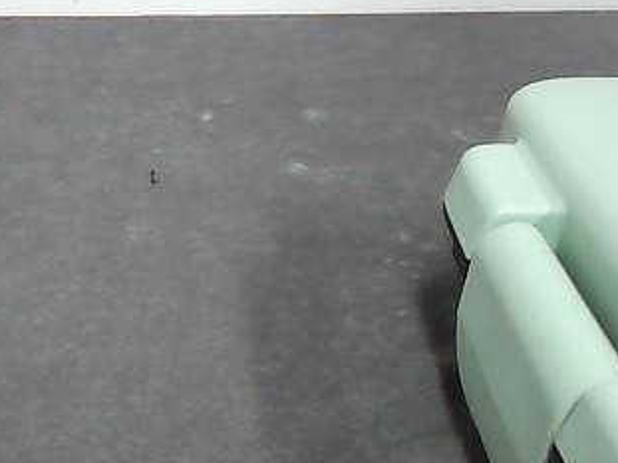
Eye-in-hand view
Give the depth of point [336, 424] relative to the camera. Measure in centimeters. About 30.7 centimeters.
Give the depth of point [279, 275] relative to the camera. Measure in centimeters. About 38.6 centimeters.
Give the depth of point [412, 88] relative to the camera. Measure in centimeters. About 57.7 centimeters.
